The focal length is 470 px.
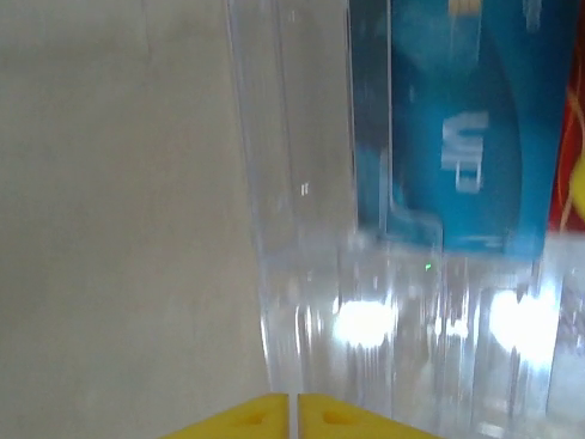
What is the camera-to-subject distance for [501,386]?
8.12 inches

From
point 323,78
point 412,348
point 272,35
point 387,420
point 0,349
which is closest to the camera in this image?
point 387,420

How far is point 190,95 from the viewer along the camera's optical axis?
0.132 m

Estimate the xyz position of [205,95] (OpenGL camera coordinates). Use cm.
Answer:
(-2.5, 3.6, -13.6)

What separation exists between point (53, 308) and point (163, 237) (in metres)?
0.034

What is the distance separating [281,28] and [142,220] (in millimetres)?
79

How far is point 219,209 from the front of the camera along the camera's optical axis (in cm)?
14.6

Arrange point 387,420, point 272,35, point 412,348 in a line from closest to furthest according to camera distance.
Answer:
point 387,420
point 272,35
point 412,348

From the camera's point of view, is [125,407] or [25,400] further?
[125,407]

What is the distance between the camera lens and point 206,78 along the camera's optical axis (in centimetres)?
13.6

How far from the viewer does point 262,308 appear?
16.8 cm

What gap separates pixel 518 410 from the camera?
8.17 inches

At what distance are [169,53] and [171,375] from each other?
0.092 meters

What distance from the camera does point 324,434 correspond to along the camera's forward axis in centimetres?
7.0

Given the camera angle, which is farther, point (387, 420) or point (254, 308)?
point (254, 308)

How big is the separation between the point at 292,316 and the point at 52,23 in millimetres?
125

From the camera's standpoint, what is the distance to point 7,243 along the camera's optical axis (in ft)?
0.330

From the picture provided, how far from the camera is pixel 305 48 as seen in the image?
0.167m

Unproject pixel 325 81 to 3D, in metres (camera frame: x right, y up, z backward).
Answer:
(0.012, 0.051, -0.177)

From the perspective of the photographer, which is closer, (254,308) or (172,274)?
(172,274)

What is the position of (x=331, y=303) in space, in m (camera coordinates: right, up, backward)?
(0.017, -0.035, -0.198)
